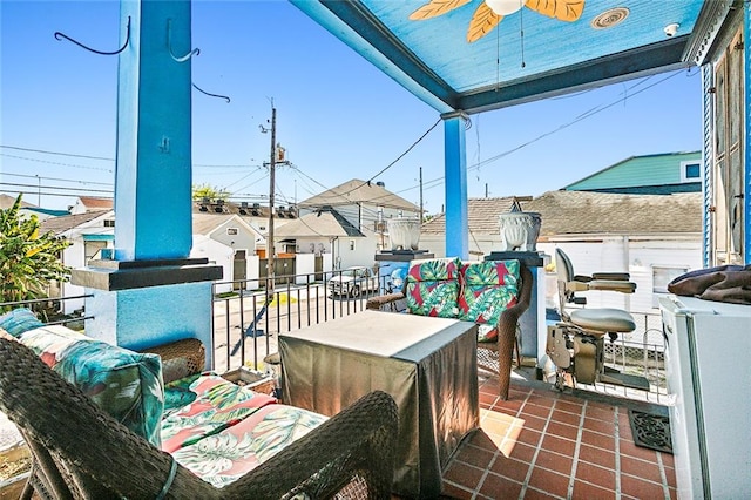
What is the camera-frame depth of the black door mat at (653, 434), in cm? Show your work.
Edges: (631, 431), (670, 431)
Physical size across the line of sight ~ 24.6 cm
Size in pixels = 670 - 631 = 39 px
Focal length ~ 350 px
Depth = focal length * physical size / size in pixels = 350 * 24.6 / 39 = 220.8 cm
